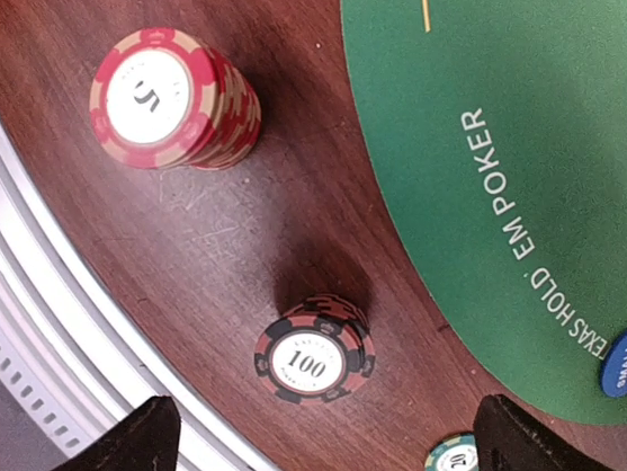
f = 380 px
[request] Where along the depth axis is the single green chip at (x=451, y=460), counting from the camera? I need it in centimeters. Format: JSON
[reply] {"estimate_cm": 18.3}
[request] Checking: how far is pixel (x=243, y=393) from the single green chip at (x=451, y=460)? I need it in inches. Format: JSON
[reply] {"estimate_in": 4.9}
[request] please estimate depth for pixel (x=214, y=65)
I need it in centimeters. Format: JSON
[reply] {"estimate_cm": 9.2}
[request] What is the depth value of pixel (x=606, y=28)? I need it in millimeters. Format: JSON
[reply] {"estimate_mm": 132}
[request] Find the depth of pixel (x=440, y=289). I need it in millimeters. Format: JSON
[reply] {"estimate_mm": 162}
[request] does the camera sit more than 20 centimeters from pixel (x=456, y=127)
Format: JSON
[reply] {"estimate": false}
